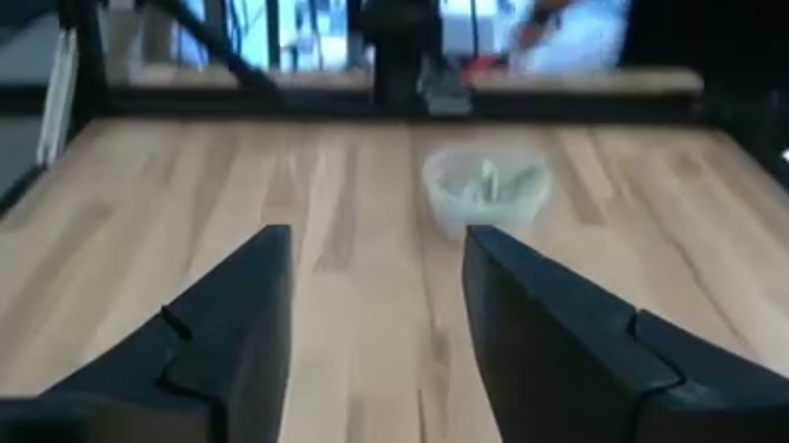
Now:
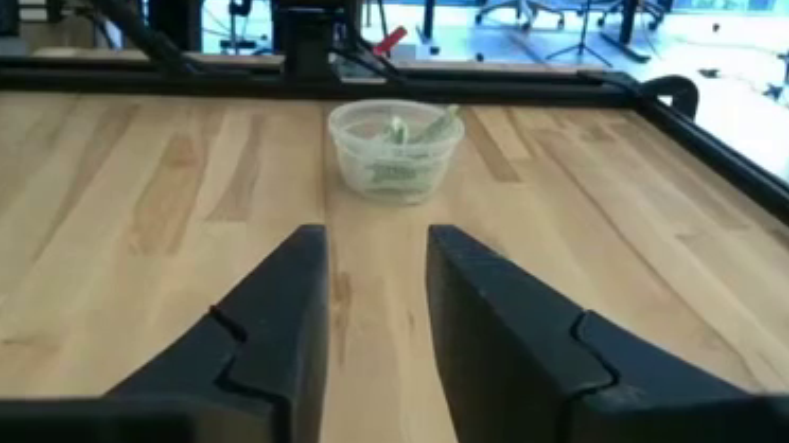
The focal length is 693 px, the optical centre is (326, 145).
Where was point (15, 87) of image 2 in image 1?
[127, 114]
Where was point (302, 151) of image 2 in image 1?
[395, 189]
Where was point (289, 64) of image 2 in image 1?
[378, 92]
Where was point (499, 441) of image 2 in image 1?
on the gripper
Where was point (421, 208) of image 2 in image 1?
hidden
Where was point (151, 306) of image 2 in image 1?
hidden
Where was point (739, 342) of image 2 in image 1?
out of view
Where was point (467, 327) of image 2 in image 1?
on the gripper
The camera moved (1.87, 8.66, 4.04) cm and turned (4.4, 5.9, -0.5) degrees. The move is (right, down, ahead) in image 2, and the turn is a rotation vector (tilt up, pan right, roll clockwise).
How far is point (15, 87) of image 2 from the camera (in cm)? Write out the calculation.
Same point in image 1: (127, 114)
Lens distortion: small
Without the rotation = (127, 114) rotated by (-4.4, -5.9, 0.5) degrees = (47, 165)
Parallax in y = 165 − 87 = 78 px
Pixels from centre = 165 − 145 = 20 px
Depth = (focal length × move down − pixels from centre × move ahead) ÷ parallax = (693 × 8.66 − 20 × 4.04) ÷ 78 = (6001.38 − 80.8) ÷ 78 = 5920.58 ÷ 78 = 75.9 cm
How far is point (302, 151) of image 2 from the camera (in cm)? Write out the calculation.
Same point in image 1: (395, 189)
Lens distortion: small
Without the rotation = (395, 189) rotated by (-4.4, -5.9, 0.5) degrees = (323, 243)
Parallax in y = 243 − 151 = 92 px
Pixels from centre = 243 − 145 = 98 px
Depth = (focal length × move down − pixels from centre × move ahead) ÷ parallax = (693 × 8.66 − 98 × 4.04) ÷ 92 = (6001.38 − 395.92) ÷ 92 = 5605.46 ÷ 92 = 60.9 cm
